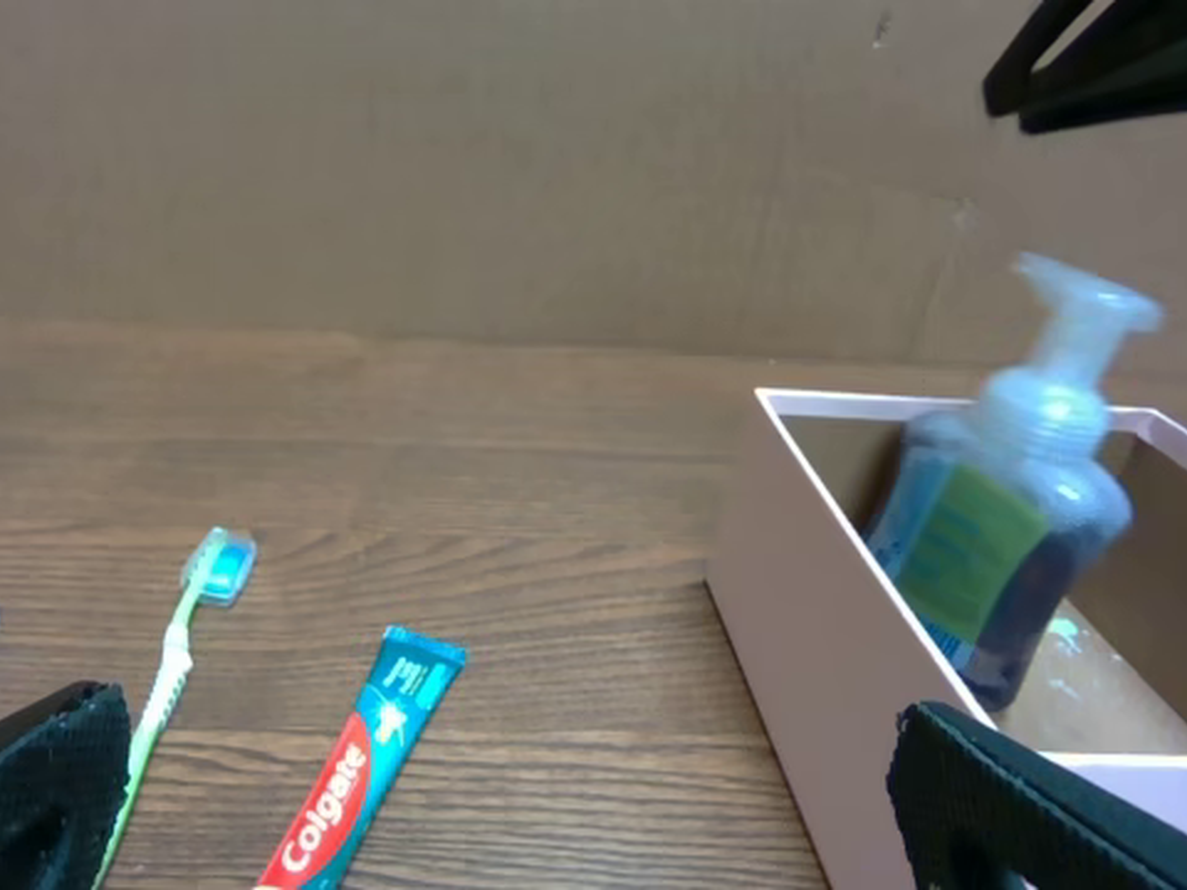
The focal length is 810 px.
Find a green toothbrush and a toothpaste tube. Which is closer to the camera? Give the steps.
Green toothbrush: at (216, 572), depth ≈ 35.3 cm
Toothpaste tube: at (419, 663), depth ≈ 31.5 cm
Compare the depths: 31.5 < 35.3
Closer to the camera: toothpaste tube
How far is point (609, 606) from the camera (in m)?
0.366
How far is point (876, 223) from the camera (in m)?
0.584
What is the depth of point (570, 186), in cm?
56.0
